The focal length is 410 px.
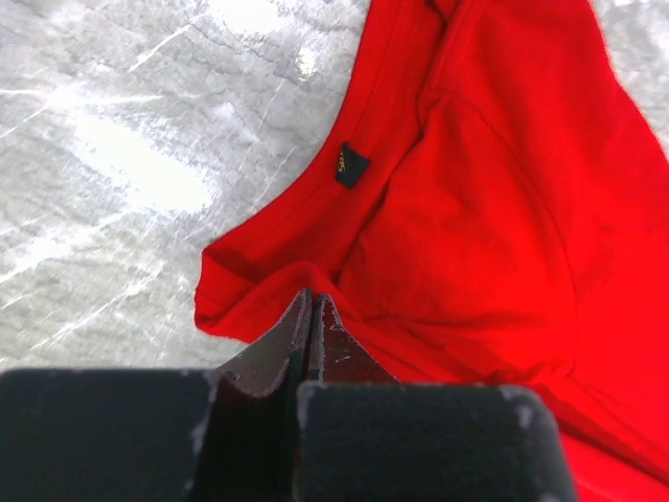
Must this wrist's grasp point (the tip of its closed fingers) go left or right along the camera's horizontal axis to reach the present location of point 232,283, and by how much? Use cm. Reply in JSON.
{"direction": "left", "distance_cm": 4.5}

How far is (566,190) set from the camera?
8.22 inches

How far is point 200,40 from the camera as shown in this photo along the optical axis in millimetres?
167

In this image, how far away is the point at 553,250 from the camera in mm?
226

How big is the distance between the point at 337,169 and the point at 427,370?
13.2 centimetres

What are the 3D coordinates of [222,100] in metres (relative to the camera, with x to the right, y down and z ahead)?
(-0.048, -0.067, 0.178)

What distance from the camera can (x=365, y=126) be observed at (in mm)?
188

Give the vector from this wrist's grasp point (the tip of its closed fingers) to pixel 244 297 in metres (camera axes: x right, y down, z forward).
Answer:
(-0.039, 0.004, 0.057)

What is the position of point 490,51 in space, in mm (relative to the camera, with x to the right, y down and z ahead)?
(68, -87, 176)

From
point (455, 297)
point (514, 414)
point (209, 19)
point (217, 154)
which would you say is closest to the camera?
point (514, 414)

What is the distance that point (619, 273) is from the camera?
9.67 inches

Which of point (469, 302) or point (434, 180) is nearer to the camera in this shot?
point (434, 180)

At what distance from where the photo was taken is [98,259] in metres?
0.199

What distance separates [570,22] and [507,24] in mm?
30

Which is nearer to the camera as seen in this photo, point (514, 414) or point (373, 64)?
point (514, 414)

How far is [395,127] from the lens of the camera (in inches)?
7.42

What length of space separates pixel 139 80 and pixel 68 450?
176mm

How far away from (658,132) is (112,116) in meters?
0.271

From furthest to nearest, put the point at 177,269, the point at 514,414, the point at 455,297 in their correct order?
the point at 455,297, the point at 177,269, the point at 514,414

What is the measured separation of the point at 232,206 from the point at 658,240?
246mm

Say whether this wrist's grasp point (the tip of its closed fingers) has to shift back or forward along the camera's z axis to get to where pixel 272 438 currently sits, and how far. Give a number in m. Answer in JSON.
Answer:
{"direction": "back", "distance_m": 0.097}

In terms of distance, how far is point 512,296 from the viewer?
235 mm

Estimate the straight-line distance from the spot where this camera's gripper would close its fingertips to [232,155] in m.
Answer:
0.084

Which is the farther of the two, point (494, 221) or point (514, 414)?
point (494, 221)

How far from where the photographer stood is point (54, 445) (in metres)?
0.030

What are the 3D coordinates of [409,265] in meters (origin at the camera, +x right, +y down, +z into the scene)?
(0.040, 0.006, 0.216)

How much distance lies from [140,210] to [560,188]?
20.9cm
